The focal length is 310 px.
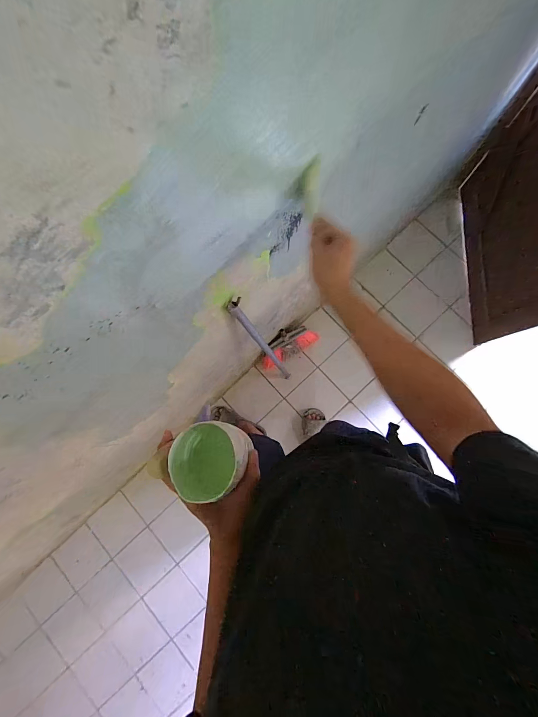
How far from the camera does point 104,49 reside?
0.685 ft

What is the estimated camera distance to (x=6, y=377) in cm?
37.9

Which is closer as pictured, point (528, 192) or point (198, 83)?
point (198, 83)

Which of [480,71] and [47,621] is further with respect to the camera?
[47,621]

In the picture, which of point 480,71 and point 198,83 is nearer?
point 198,83

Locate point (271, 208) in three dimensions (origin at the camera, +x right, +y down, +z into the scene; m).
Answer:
(0.004, -0.250, 0.512)

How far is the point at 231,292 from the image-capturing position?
2.174 feet

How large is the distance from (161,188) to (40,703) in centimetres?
216.3

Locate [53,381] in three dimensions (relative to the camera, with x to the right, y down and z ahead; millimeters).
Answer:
(-321, 34, 458)

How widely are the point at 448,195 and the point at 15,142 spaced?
1781 millimetres

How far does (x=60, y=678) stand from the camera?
1.36 meters

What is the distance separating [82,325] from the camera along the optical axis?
0.41 m

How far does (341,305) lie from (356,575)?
1.213 ft

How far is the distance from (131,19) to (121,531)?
5.391 feet

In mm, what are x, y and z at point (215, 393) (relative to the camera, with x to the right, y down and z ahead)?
(-237, 158, 1372)

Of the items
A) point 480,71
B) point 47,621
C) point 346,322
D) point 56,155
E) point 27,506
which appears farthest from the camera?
point 47,621

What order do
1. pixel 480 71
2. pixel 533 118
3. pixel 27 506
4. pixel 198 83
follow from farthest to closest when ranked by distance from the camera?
pixel 533 118 → pixel 480 71 → pixel 27 506 → pixel 198 83

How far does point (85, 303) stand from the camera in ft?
1.24

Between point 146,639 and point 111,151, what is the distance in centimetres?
183.4

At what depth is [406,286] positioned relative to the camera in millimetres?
1463

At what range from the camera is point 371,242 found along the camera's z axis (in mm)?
1445

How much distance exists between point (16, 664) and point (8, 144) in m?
2.11

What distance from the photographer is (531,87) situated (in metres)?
1.05
